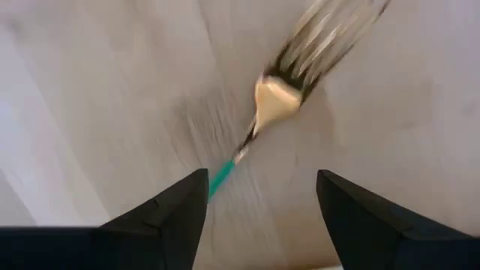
Where is the green-handled fork @ <289, 78> relative to my fingertips, in my own frame in metres? Roughly is fine.
Answer: 0.01 right, 0.04 up and 0.03 forward
